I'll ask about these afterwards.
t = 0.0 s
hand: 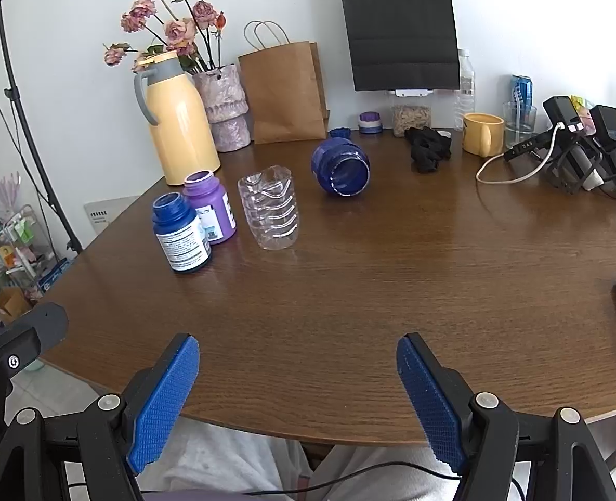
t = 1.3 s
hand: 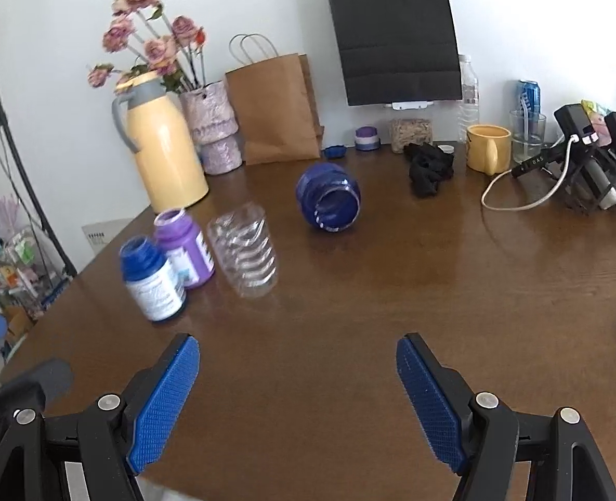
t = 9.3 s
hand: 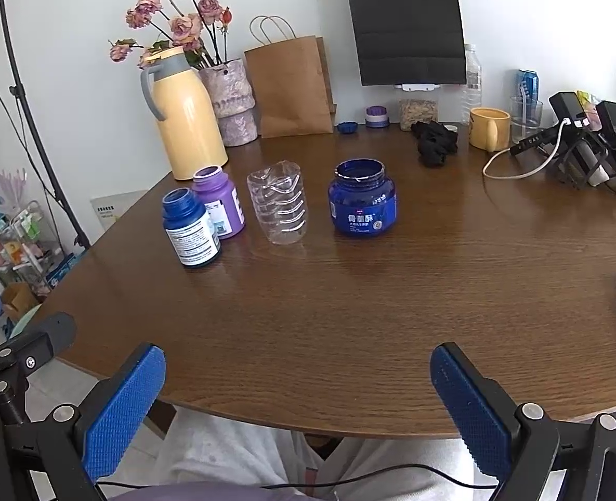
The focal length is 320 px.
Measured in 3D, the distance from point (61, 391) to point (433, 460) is 1620 mm.
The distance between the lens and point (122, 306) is 375 mm.
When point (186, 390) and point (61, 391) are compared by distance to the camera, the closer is point (186, 390).
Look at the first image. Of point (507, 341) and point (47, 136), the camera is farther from point (47, 136).
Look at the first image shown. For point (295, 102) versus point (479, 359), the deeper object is point (295, 102).
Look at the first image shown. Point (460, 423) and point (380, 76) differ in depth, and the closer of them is point (460, 423).
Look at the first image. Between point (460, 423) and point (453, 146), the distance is 708 mm.
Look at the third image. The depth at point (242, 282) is 377 mm.
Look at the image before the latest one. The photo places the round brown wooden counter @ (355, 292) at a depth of 352 mm.
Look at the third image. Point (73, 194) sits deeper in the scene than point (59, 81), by 372 mm.
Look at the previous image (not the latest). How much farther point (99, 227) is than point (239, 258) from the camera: 857 mm.
